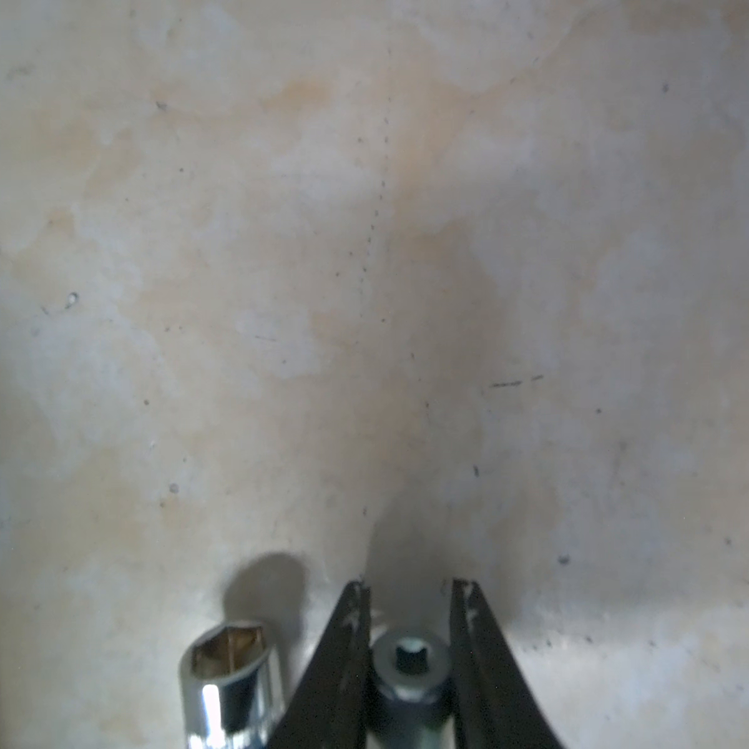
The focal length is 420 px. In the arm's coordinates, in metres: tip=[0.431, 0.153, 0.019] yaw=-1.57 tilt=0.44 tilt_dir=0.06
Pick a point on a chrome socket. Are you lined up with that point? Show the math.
Chrome socket: at (233, 680)
Where the gripper would land: (399, 605)
Offset right in the picture ≈ -0.033 m
Offset up in the picture ≈ -0.008 m
Picture right, in the arm's axes = (cos(yaw), sin(yaw)) = (cos(-1.57), sin(-1.57)) = (0.001, -1.000)
Picture up, in the arm's axes = (-sin(yaw), cos(yaw)) = (1.000, 0.001)
Move = offset right · picture right + offset up · picture up = -0.033 · (0.001, -1.000) + (-0.008) · (1.000, 0.001) = (-0.008, 0.033) m
Target = tip + move = (0.431, 0.153) + (-0.008, 0.033) = (0.423, 0.186) m
Distance to move = √((-0.008)² + 0.033²) = 0.034 m
Lined up (within 0.02 m)? 0.034 ≥ 0.02, so no
